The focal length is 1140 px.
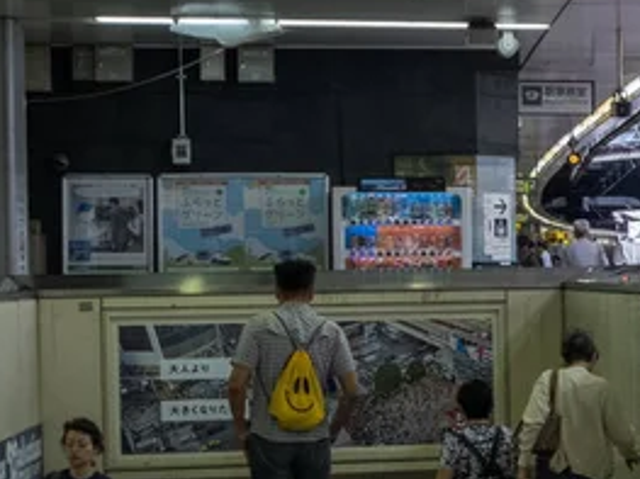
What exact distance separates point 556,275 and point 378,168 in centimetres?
289

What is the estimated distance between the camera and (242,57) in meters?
10.4

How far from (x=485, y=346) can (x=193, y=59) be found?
417 centimetres

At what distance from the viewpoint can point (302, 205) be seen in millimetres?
10157

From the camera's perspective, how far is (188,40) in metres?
10.0

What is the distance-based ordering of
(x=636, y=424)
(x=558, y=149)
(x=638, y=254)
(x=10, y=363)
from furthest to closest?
(x=638, y=254)
(x=558, y=149)
(x=10, y=363)
(x=636, y=424)

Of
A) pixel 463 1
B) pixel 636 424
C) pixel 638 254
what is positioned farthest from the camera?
pixel 638 254

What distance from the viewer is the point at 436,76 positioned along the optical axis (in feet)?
34.0

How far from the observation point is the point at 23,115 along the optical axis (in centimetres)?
905

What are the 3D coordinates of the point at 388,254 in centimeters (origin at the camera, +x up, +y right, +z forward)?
(-13, 60, 993)

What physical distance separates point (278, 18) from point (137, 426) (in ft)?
11.1

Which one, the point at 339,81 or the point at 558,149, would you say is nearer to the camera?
the point at 339,81

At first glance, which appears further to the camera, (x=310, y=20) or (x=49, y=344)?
(x=310, y=20)

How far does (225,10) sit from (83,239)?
8.65 feet

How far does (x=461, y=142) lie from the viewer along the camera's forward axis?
406 inches

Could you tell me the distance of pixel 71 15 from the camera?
8938mm

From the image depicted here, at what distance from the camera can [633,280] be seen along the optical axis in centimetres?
598

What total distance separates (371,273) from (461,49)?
3.30m

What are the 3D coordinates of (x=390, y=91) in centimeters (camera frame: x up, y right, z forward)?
(135, 64, 1037)

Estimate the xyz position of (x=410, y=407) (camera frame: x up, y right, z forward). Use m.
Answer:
(-1.14, 0.61, 7.73)

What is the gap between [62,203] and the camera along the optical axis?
1026 centimetres

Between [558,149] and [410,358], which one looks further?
[558,149]

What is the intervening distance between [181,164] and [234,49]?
3.77 feet
